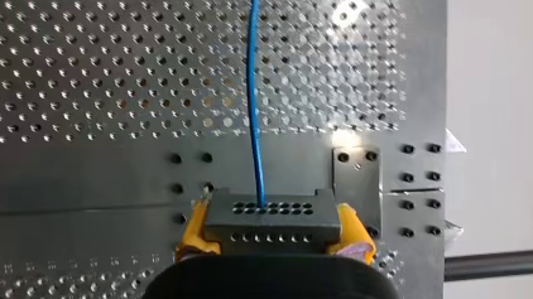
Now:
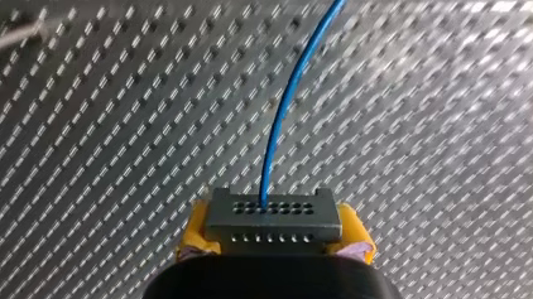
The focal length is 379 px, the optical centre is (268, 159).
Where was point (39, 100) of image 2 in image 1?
out of view
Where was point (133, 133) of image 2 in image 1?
out of view
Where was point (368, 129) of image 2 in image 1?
out of view
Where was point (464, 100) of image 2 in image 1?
out of view
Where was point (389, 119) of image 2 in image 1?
out of view
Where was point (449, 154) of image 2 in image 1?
out of view
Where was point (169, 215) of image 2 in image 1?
out of view
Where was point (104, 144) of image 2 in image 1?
out of view
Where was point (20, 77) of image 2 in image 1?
out of view
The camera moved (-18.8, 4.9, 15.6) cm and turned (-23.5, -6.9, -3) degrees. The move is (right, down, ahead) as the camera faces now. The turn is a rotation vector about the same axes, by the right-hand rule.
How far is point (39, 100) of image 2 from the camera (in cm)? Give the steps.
In image 1: out of view, so can't triangulate
Depth by eye ≈ 29.2 cm
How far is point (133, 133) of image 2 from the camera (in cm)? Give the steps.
In image 1: out of view, so can't triangulate
Depth by eye ≈ 30.6 cm
